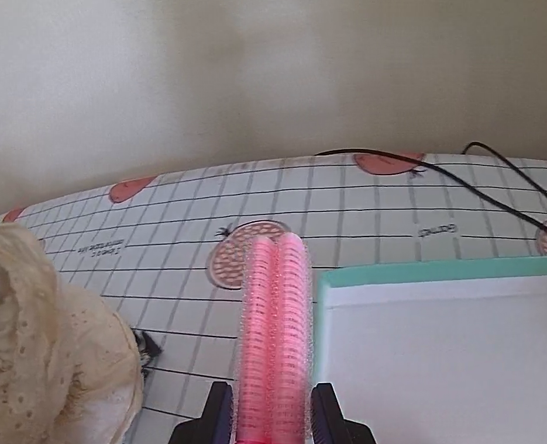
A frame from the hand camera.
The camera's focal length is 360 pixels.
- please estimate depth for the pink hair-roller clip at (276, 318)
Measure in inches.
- Approx. 4.8in
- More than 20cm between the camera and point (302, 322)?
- No
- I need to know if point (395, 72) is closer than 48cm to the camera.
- Yes
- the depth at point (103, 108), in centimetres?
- Approx. 43.9cm
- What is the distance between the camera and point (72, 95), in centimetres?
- Approx. 43.0cm
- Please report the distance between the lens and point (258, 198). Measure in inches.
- Approx. 12.8in
